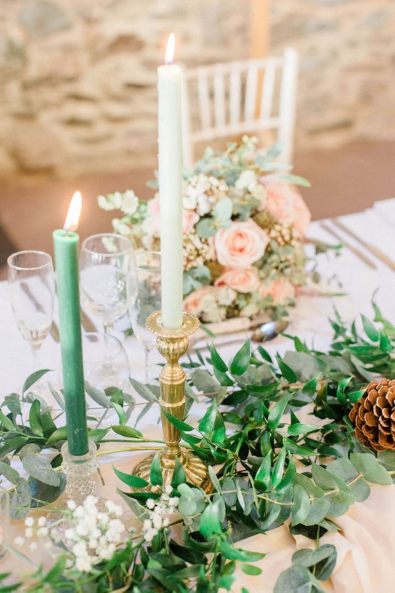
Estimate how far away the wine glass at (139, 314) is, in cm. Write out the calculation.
Opposite edges: (148, 250), (147, 381)
Actual size ~ 20.9 cm
Size in pixels = sqrt((148 - 147)**2 + (381 - 250)**2) = 131 px
Focal length ~ 620 px
Distance from the camera = focal length * actual size / size in pixels = 620 * 20.9 / 131 = 98.9 cm
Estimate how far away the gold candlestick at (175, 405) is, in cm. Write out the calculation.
Opposite edges: (188, 314), (188, 483)
Actual size ~ 19.8 cm
Size in pixels = 483 - 314 = 169 px
Distance from the camera = focal length * actual size / size in pixels = 620 * 19.8 / 169 = 72.6 cm
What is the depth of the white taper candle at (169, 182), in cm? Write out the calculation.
Opposite edges: (171, 35), (169, 329)
Actual size ~ 29.8 cm
Size in pixels = sqrt((171 - 169)**2 + (329 - 35)**2) = 294 px
Distance from the camera = focal length * actual size / size in pixels = 620 * 29.8 / 294 = 62.8 cm
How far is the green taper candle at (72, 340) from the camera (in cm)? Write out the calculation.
Opposite edges: (71, 199), (79, 456)
Actual size ~ 24.6 cm
Size in pixels = sqrt((79 - 71)**2 + (456 - 199)**2) = 257 px
Distance from the camera = focal length * actual size / size in pixels = 620 * 24.6 / 257 = 59.3 cm
